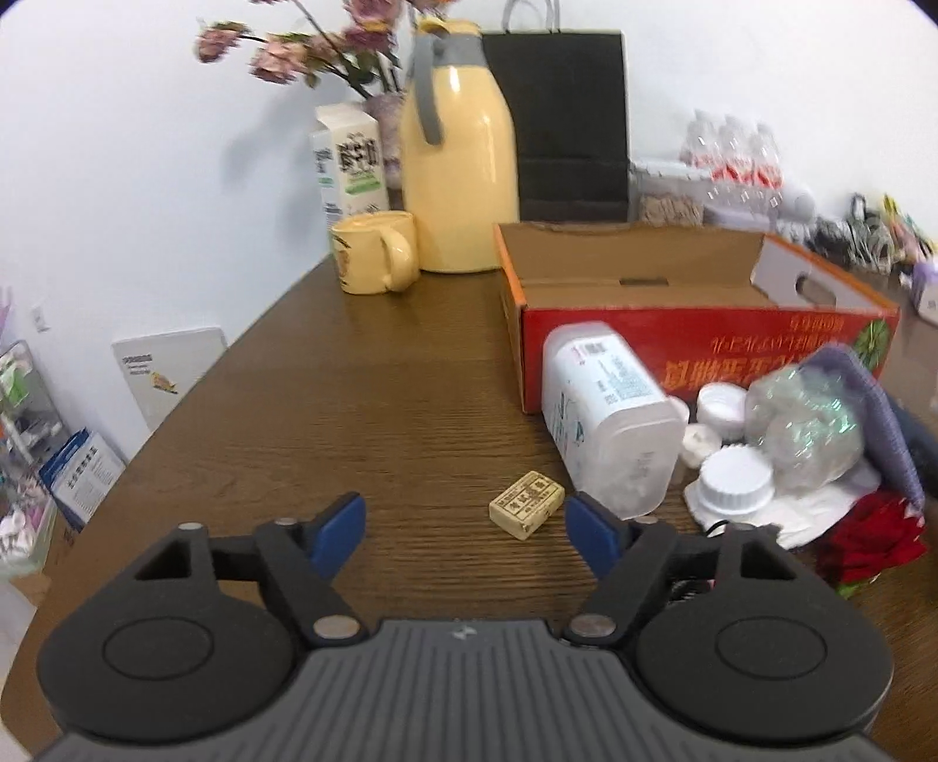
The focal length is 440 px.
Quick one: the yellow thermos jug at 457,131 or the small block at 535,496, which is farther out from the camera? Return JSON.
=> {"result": "yellow thermos jug"}
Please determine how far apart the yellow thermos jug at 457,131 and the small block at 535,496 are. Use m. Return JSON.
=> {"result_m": 0.398}
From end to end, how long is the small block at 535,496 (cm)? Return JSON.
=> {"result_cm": 3.4}
